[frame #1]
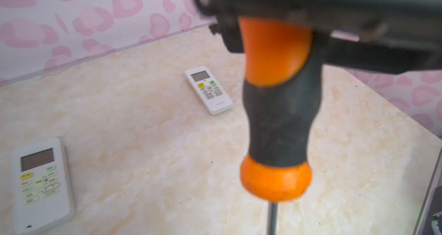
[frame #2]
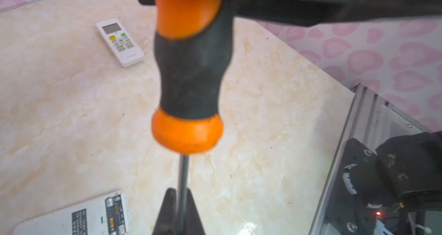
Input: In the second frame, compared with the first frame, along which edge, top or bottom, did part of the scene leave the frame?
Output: Top
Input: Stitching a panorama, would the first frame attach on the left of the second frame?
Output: Yes
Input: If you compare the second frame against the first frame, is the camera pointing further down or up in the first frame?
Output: Up
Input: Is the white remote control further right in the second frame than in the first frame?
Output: No
